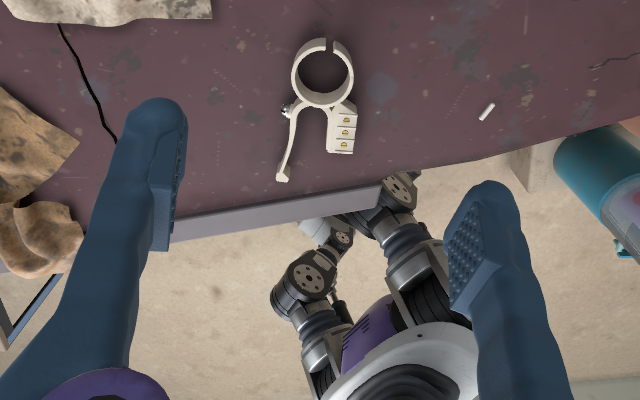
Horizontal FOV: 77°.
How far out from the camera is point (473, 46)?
0.741ft

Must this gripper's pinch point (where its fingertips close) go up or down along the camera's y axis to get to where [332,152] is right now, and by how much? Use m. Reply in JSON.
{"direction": "up", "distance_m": 0.022}

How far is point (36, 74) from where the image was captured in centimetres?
24.0

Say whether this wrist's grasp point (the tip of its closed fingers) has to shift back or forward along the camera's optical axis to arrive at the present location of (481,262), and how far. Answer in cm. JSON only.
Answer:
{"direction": "back", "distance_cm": 3.0}

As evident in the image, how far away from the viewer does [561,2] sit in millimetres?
212

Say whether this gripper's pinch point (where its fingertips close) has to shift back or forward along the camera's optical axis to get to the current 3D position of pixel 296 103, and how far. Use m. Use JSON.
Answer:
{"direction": "forward", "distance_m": 0.102}

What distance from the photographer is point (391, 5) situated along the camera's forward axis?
215 mm

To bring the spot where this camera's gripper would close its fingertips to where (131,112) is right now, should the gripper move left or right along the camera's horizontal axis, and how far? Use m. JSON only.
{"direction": "left", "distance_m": 0.055}

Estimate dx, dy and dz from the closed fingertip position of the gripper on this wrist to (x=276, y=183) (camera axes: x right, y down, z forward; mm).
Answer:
(-32, -4, 145)

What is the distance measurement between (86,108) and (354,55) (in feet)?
0.550

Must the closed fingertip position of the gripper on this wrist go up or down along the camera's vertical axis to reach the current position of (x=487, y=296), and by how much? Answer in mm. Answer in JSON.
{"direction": "down", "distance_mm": 32}

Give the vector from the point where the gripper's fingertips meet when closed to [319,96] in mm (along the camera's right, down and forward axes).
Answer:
(-3, -53, 102)

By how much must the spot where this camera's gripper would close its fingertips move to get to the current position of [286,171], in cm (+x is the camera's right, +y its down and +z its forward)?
(-2.4, -1.1, 12.9)

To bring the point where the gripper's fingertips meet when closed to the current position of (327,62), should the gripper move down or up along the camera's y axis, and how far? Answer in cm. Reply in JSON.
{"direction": "up", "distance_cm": 7.2}

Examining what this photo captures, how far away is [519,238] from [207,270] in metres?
1.516

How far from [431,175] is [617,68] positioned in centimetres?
105.8

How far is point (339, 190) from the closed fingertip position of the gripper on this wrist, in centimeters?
14.4

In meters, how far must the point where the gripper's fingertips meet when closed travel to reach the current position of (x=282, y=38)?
0.124

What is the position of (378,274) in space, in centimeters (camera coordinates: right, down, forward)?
(21.9, 27.9, 152.5)

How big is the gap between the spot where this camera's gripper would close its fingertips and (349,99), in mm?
123
